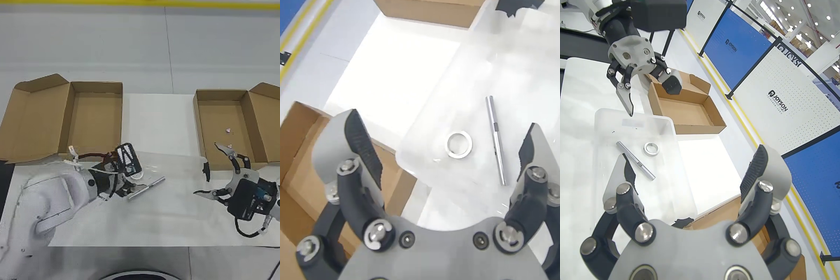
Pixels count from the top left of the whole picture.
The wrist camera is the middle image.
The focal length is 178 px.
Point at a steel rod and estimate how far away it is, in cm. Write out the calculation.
Location: (495, 139)
Edges: (488, 96), (505, 185)
Size in pixels = √((505 - 488)² + (185 - 96)²) = 91 px
Physical size ≈ 14.9 cm
Distance from the camera = focal length × physical size / size in pixels = 178 × 14.9 / 91 = 29.1 cm
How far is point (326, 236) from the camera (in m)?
0.073
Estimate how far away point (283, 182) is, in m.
0.403
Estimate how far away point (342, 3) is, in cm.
157.1
